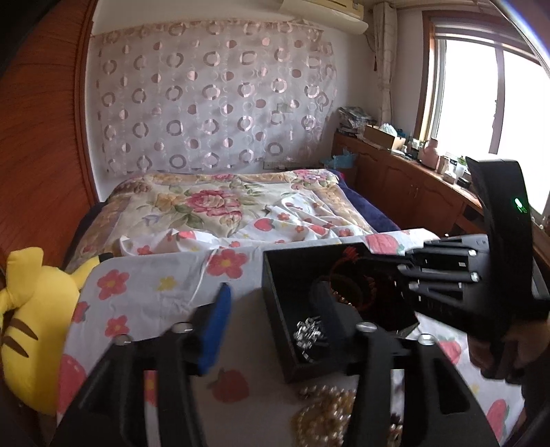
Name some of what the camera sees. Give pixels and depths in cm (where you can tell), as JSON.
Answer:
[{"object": "silver hair comb", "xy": [309, 335], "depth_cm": 17.8}, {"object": "yellow plush toy", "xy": [31, 309]}, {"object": "floral bedcover", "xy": [206, 206], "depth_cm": 94.5}, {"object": "black jewelry box", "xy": [275, 275]}, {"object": "pearl necklace", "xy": [323, 413]}, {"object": "red cord bracelet", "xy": [344, 272]}]

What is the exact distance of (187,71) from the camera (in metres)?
1.28

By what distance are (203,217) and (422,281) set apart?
83.9 centimetres

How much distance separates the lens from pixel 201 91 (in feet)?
4.69

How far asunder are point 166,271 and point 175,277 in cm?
1.9

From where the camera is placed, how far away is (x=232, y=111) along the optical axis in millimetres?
1634

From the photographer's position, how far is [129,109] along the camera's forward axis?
50.24 inches

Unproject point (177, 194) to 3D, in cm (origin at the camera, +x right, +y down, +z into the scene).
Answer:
(-50.5, -20.2, 100.1)

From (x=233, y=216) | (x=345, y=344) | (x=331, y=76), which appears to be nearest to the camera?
(x=345, y=344)

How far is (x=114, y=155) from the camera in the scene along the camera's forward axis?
144.8 centimetres

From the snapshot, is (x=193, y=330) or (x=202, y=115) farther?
(x=202, y=115)

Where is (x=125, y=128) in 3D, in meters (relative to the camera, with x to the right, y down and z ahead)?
(-1.332, -0.936, 1.361)

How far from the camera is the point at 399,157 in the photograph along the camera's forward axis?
1352 millimetres

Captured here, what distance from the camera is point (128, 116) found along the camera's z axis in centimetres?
130.7

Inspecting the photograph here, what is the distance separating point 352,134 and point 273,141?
806 mm

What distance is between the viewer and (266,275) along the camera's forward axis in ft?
0.66

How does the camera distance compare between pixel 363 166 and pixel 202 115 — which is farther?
pixel 363 166

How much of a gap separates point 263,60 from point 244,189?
4.337ft
